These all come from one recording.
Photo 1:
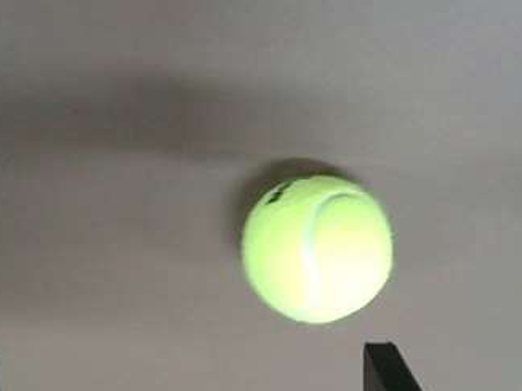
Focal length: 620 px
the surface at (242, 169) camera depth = 30.0 centimetres
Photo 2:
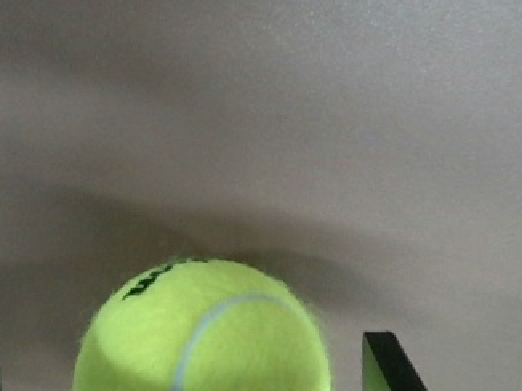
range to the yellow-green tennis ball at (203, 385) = 13.6 centimetres
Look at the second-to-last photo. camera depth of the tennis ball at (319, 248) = 25.7 centimetres
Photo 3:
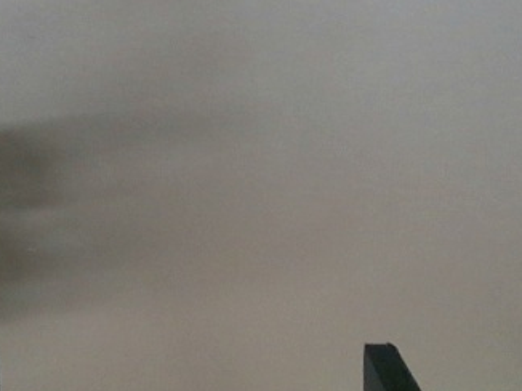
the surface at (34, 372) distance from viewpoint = 66.3 centimetres
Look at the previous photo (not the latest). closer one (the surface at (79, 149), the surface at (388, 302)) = The surface at (79, 149)
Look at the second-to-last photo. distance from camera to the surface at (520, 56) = 17.3 centimetres
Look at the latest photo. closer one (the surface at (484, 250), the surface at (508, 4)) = The surface at (508, 4)
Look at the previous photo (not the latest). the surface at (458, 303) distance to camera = 19.9 centimetres
